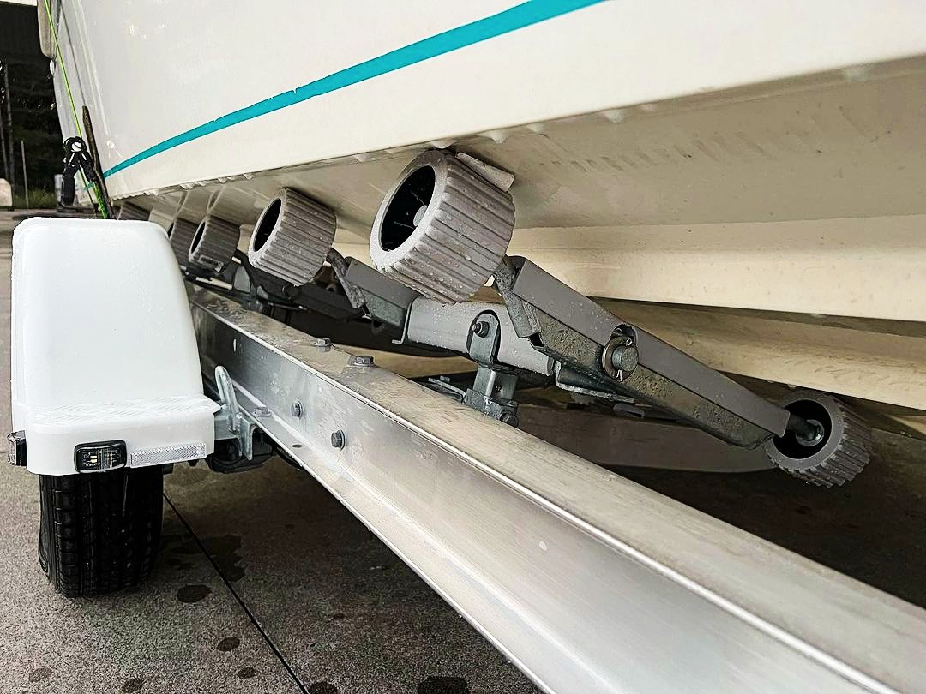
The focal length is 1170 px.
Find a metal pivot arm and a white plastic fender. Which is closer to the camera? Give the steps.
Metal pivot arm: at (631, 357), depth ~ 118.7 cm
White plastic fender: at (104, 345), depth ~ 137.8 cm
Compare the depths: 118.7 < 137.8
Closer: metal pivot arm
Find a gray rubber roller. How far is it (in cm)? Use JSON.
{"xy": [441, 228], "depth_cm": 104.2}
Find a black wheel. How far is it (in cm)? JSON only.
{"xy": [99, 529], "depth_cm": 145.2}
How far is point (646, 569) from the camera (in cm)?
84.4
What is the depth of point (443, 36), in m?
0.967
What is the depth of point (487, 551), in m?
0.986
